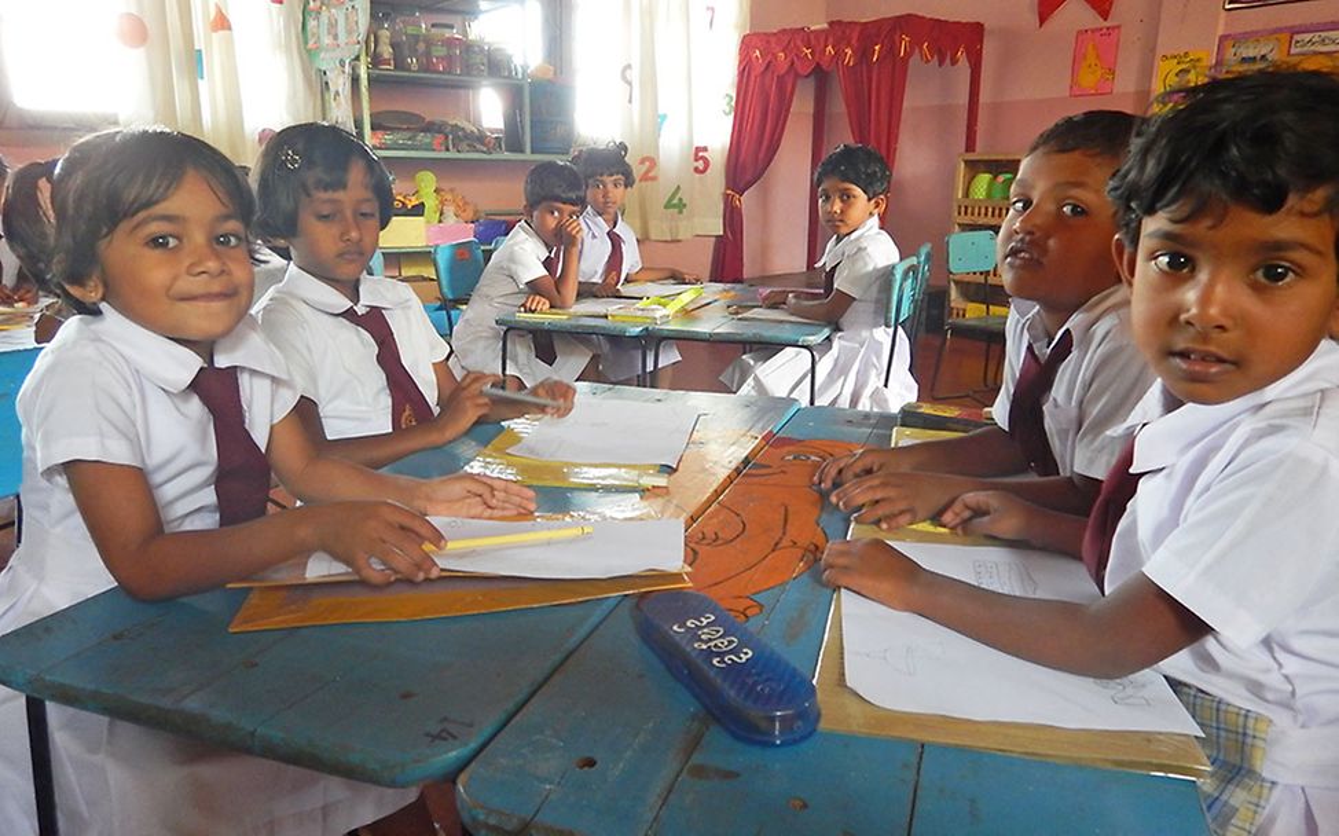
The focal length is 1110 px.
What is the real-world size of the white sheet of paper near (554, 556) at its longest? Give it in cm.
Based on the photo, the length of the white sheet of paper near (554, 556) is estimated at 28.3 centimeters.

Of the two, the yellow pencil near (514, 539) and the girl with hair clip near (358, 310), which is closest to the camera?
In the comparison between the yellow pencil near (514, 539) and the girl with hair clip near (358, 310), the closer to the camera is the yellow pencil.

